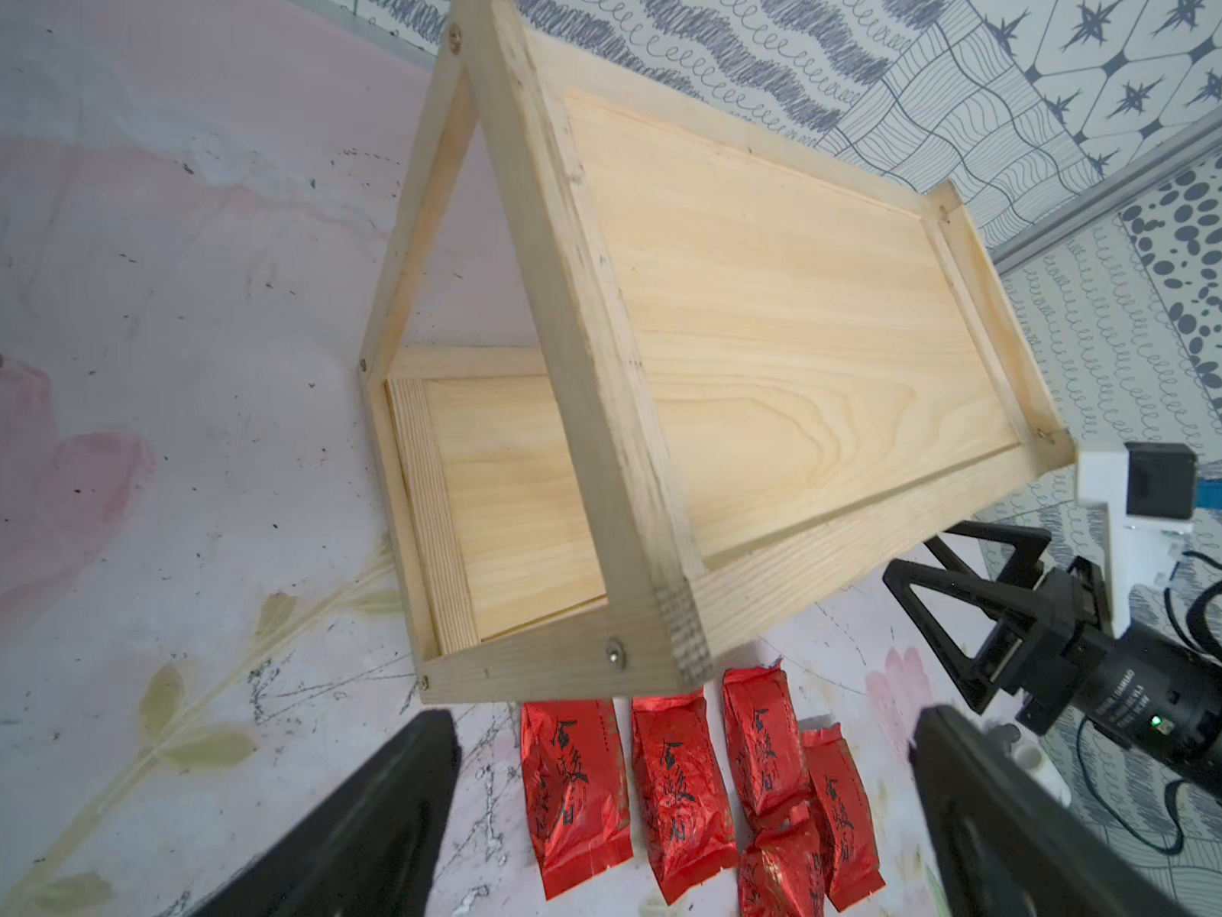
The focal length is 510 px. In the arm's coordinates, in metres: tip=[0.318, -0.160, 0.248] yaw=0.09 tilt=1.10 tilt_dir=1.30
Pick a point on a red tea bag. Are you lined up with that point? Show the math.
Red tea bag: at (575, 785)
Going straight down, the gripper lands at: (425, 752)
Error right in the image ~ 0.073 m
Error up in the image ~ -0.014 m
Image right, in the arm's axes = (cos(yaw), sin(yaw)) = (cos(0.09), sin(0.09)) = (0.996, 0.090)
Image up, in the arm's axes = (-sin(yaw), cos(yaw)) = (-0.090, 0.996)
Move = error right * image right + error up * image up = 0.073 * (0.996, 0.090) + (-0.014) * (-0.090, 0.996) = (0.074, -0.007) m
Goal = tip + move = (0.318, -0.160) + (0.074, -0.007) = (0.392, -0.167) m
Length of the move = sqrt(0.074**2 + (-0.007)**2) = 0.074 m
Lined up (within 0.02 m)? 0.074 >= 0.02, so no
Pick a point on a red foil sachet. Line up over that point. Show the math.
Red foil sachet: at (764, 743)
Going straight down, the gripper lands at: (425, 752)
Error right in the image ~ 0.214 m
Error up in the image ~ 0.006 m
Image right, in the arm's axes = (cos(yaw), sin(yaw)) = (cos(0.09), sin(0.09)) = (0.996, 0.090)
Image up, in the arm's axes = (-sin(yaw), cos(yaw)) = (-0.090, 0.996)
Move = error right * image right + error up * image up = 0.214 * (0.996, 0.090) + 0.006 * (-0.090, 0.996) = (0.213, 0.025) m
Goal = tip + move = (0.318, -0.160) + (0.213, 0.025) = (0.531, -0.135) m
Length of the move = sqrt(0.213**2 + 0.025**2) = 0.214 m
Lined up before the move (within 0.02 m)? 0.214 >= 0.02, so no
